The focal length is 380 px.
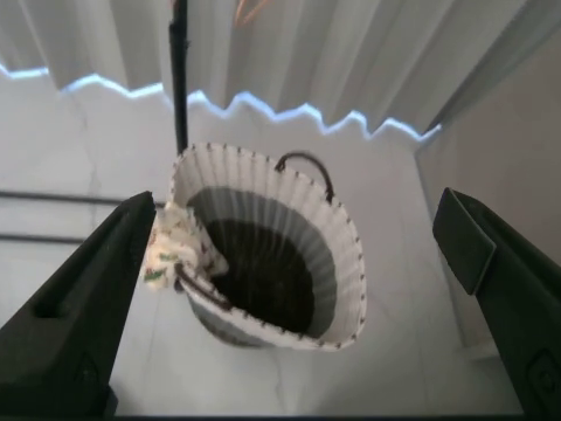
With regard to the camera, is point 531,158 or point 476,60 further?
point 476,60

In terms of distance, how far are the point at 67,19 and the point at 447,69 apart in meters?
1.28

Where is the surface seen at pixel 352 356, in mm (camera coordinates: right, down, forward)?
(213, 434, 1134)

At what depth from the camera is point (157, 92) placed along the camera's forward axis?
142.9cm

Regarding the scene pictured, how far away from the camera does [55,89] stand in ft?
4.41

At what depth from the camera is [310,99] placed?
1478 mm

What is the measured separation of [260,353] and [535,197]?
0.88 m

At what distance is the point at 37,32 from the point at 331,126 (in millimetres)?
1064

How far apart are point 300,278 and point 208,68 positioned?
2.615ft

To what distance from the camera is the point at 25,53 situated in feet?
4.18

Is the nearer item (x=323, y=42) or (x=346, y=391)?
(x=346, y=391)

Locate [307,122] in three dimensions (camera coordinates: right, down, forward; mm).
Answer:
(108, -352, 1518)

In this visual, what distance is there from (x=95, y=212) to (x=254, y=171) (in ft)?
1.99

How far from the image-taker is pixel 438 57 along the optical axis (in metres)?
1.28

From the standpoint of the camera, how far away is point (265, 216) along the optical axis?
3.390ft

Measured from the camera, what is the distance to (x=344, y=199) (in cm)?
139.2

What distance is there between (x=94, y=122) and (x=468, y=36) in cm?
128.7

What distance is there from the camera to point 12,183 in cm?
116.3

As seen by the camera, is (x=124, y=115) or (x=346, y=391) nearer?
(x=346, y=391)

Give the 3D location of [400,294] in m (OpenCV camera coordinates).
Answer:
(0.396, 0.277, 1.268)

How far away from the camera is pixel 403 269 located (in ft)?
4.31
